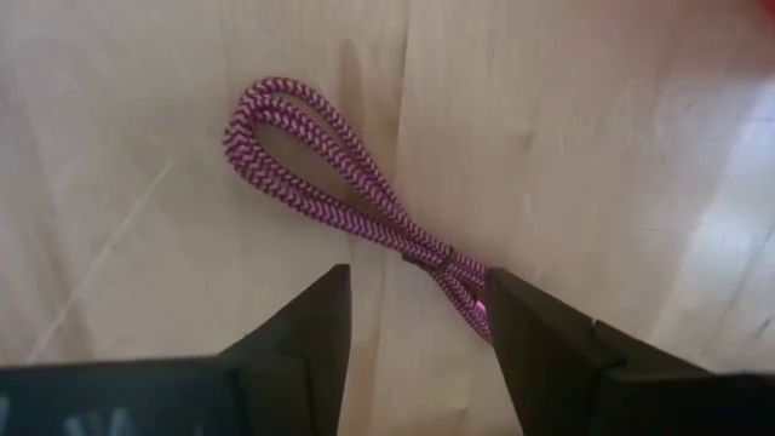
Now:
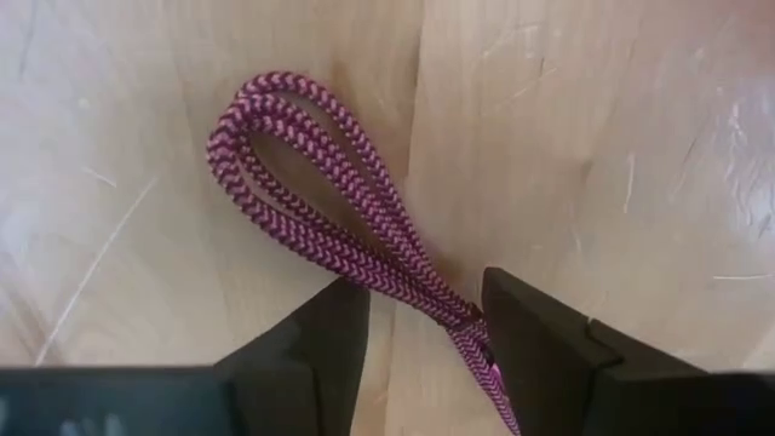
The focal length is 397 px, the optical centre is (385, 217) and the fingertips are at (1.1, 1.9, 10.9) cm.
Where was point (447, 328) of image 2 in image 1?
[431, 271]
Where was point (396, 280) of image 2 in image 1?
[383, 232]
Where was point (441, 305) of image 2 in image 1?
[423, 248]
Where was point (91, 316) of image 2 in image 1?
[114, 272]
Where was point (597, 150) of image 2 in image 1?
[536, 123]
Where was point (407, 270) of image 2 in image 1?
[391, 221]
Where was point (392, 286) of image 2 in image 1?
[381, 235]
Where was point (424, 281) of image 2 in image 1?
[406, 229]
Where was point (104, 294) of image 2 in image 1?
[130, 251]
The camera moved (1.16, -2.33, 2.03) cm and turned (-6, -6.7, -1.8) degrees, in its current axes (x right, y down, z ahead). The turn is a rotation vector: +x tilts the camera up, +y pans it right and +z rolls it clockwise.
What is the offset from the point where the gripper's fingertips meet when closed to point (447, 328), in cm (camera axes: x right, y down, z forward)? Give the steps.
Same point in image 1: (431, 271)
Lens distortion: small
Without the rotation = (431, 271) rotated by (6, 6.7, 1.8) degrees = (477, 232)
Disparity in y = 232 − 328 = -96 px
Pixels from centre = 232 − 217 = 15 px
Depth = (focal length × move down − pixels from centre × move ahead) ÷ disparity = (397 × (-2.33) − 15 × 2.03) ÷ (-96) = (-925.01 − 30.45) ÷ (-96) = -955.46 ÷ (-96) = 10.0 cm
Right of the camera = (x − centre x) × depth ÷ focal length = (447 − 385) × 10.0 ÷ 397 = 1.6 cm
Down from the camera = (y − centre y) × depth ÷ focal length = (328 − 217) × 10.0 ÷ 397 = 2.8 cm
Offset = (right, down, depth) − fingertips = (1.6, 2.8, 10.0) − (1.1, 1.9, 10.9) = (0.5, 0.9, -0.9) cm
Between the fingers? yes
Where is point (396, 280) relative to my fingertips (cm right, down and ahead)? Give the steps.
Same point in image 1: (383, 232)
Lens distortion: small
Without the rotation = (383, 232) rotated by (6, 6.7, 1.8) degrees = (430, 191)
Disparity in y = 191 − 280 = -89 px
Pixels from centre = 191 − 217 = -26 px
Depth = (focal length × move down − pixels from centre × move ahead) ÷ disparity = (397 × (-2.33) − (-26) × 2.03) ÷ (-89) = (-925.01 − (-52.78)) ÷ (-89) = -872.23 ÷ (-89) = 9.8 cm
Right of the camera = (x − centre x) × depth ÷ focal length = (396 − 385) × 9.8 ÷ 397 = 0.3 cm
Down from the camera = (y − centre y) × depth ÷ focal length = (280 − 217) × 9.8 ÷ 397 = 1.6 cm
Offset = (right, down, depth) − fingertips = (0.3, 1.6, 9.8) − (1.1, 1.9, 10.9) = (-0.8, -0.3, -1.1) cm
Between the fingers? yes
